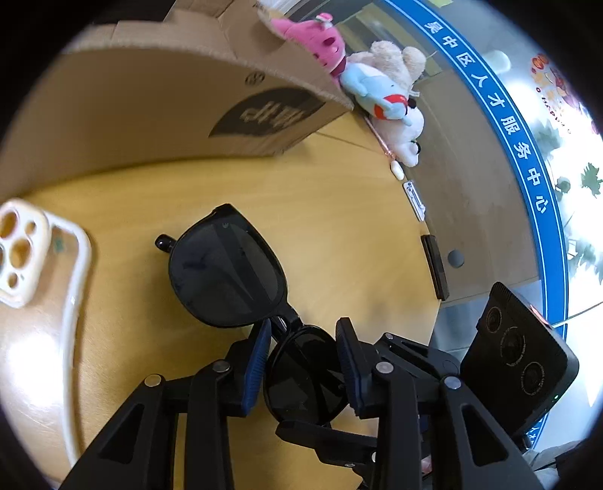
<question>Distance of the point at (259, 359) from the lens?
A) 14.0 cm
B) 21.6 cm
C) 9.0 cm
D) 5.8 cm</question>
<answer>C) 9.0 cm</answer>
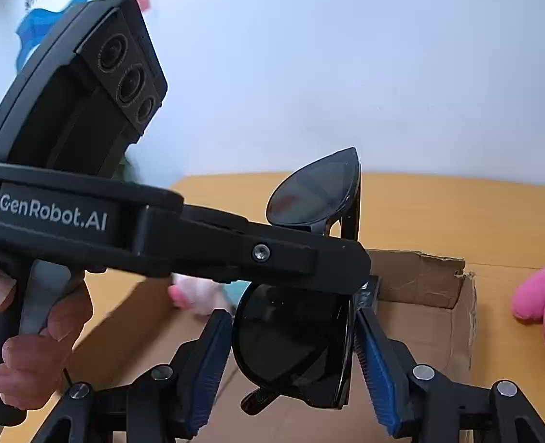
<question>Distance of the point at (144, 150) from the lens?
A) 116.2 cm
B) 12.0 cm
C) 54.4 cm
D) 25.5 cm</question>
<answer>A) 116.2 cm</answer>
